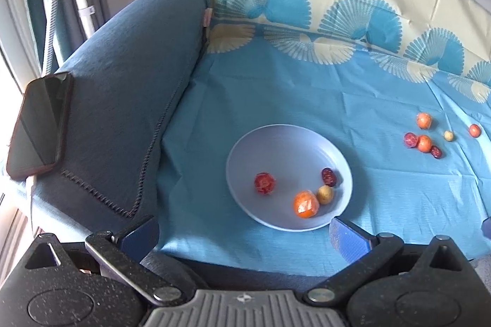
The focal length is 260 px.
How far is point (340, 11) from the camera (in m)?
0.612
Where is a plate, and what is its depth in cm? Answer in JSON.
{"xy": [293, 153], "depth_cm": 42.9}
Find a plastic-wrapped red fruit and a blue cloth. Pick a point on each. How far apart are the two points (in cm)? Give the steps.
Plastic-wrapped red fruit: pixel (264, 182), depth ≈ 36.9 cm
Blue cloth: pixel (413, 195), depth ≈ 39.6 cm
Difference in the image plane ≈ 27.4 cm
Depth difference = 39.6 - 36.9 = 2.7 cm
Straight-line distance = sqrt(difference in the image plane^2 + depth difference^2) = sqrt(27.4^2 + 2.7^2) = 27.5 cm
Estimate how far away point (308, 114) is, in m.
0.506
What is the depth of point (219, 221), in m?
0.346
